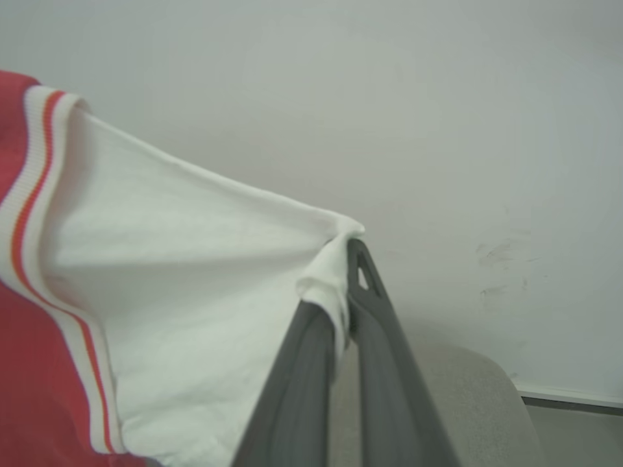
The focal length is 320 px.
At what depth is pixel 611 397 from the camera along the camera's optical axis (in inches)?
26.73

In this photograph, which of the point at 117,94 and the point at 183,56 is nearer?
the point at 183,56

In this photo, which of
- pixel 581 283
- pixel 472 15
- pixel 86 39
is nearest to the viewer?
pixel 472 15

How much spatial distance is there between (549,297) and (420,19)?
0.538 m

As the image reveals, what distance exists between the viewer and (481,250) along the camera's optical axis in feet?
1.754

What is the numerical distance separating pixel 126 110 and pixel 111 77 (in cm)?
4.9

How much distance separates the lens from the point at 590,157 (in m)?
0.420

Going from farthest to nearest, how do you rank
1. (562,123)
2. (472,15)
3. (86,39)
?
(86,39) → (562,123) → (472,15)

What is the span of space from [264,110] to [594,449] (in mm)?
1002

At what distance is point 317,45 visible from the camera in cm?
41.8

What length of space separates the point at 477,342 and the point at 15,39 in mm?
977

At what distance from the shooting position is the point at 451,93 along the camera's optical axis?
415mm

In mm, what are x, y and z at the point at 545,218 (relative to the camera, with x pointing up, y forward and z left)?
(24, 482, -385)

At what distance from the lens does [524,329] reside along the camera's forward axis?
2.004 feet

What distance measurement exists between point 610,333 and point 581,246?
25.2 centimetres

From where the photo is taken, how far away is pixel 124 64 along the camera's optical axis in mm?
479

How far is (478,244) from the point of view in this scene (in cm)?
52.9

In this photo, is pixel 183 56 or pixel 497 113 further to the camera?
pixel 183 56

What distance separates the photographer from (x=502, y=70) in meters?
0.388

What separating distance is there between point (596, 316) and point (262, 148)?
0.710m

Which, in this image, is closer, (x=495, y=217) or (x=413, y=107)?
(x=413, y=107)

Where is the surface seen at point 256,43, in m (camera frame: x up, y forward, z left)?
(0.257, 0.430, 0.074)

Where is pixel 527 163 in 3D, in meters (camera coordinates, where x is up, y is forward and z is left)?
(0.106, 0.443, -0.324)
